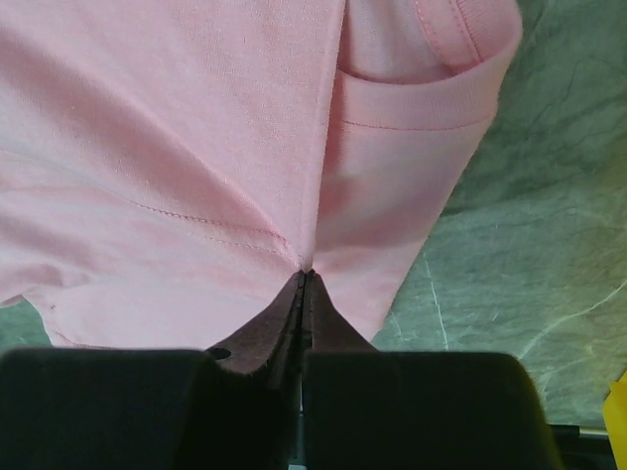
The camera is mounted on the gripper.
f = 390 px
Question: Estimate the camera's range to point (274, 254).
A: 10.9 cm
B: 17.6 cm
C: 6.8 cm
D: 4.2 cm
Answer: B

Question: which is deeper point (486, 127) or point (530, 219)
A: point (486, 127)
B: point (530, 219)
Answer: B

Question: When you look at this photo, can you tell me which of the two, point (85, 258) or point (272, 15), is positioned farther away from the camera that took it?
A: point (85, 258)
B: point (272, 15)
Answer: A

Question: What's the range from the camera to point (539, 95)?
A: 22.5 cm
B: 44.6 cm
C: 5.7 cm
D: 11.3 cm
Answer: D

